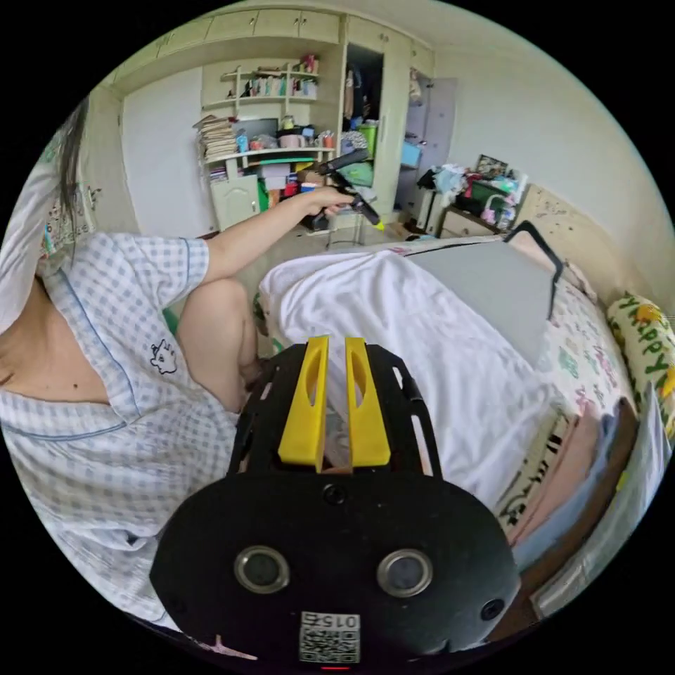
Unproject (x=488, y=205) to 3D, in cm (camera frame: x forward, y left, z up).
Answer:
(154.7, -176.9, 154.7)

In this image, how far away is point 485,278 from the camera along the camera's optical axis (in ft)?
2.02

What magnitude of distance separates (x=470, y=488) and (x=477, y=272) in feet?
2.49

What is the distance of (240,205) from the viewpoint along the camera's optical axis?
5.996ft

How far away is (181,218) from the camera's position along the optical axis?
1.98 m

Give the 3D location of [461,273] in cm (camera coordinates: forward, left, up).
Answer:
(60.5, -45.5, 23.7)

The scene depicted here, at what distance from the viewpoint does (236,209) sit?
6.031ft

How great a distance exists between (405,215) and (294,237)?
2099mm

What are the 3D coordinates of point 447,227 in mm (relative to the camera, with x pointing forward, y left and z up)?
(1968, -1379, 1377)

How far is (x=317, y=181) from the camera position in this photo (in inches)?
83.47

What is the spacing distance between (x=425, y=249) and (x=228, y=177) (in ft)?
7.43

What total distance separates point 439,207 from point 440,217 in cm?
14.0

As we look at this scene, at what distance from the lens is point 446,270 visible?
1.992 feet

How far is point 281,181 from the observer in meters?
2.11

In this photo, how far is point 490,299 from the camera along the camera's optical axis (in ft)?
1.66

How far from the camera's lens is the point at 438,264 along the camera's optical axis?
637 millimetres
